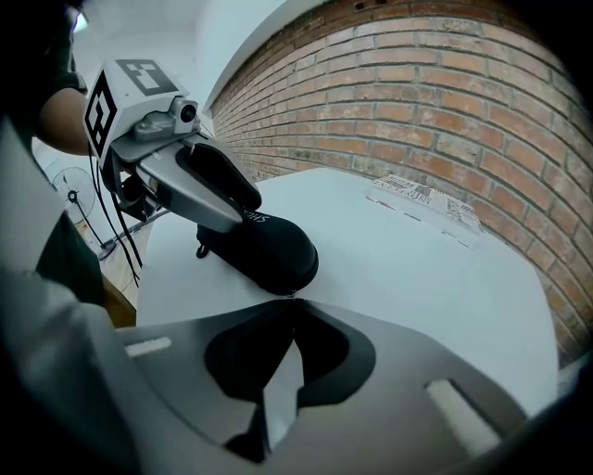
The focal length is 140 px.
[request] The surface at (x=319, y=106) is less than 81 cm from camera, true? Return JSON.
[reply] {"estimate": true}
[request] What is the distance between the camera and the surface at (x=184, y=205)? Answer in cm. Return JSON.
[reply] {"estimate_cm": 8.8}
[request] Can you tell me which is farther away, the surface at (x=380, y=309) or the surface at (x=323, y=251)? Return JSON.
[reply] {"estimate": "surface at (x=323, y=251)"}
[request] Which is closer: the surface at (x=210, y=186), the surface at (x=207, y=234)? Return JSON.
[reply] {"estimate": "surface at (x=210, y=186)"}
[request] what is distance of the surface at (x=213, y=214) to the camera
Answer in cm. Return JSON.
[reply] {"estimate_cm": 9.8}
[request] Give me the direct distance from the surface at (x=323, y=251) to the surface at (x=210, y=186). Answer in cm. Return JSON.
[reply] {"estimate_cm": 14.3}
[request] I'd like to know the distance between the surface at (x=380, y=309) and the surface at (x=184, y=205). Answer in cm. Return JSON.
[reply] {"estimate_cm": 19.0}
